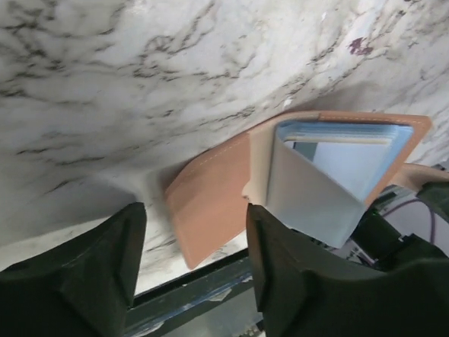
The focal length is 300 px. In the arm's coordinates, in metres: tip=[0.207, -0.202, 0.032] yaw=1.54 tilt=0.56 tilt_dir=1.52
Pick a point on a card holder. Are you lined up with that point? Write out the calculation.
Card holder: at (208, 196)
Going straight down, the gripper lands at: (179, 189)
Error right in the picture ~ 0.017 m
Error up in the picture ~ -0.017 m
Picture right, in the arm's axes = (cos(yaw), sin(yaw)) = (cos(1.54), sin(1.54)) = (0.031, 1.000)
Picture up, in the arm's axes = (-sin(yaw), cos(yaw)) = (-1.000, 0.031)
Move = error right * picture right + error up * picture up = 0.017 * (0.031, 1.000) + (-0.017) * (-1.000, 0.031) = (0.018, 0.016) m
Target = tip + move = (0.207, -0.202) + (0.018, 0.016) = (0.225, -0.186) m
Length of the move = sqrt(0.018**2 + 0.016**2) = 0.024 m
Lined up (within 0.02 m)? 0.024 >= 0.02, so no
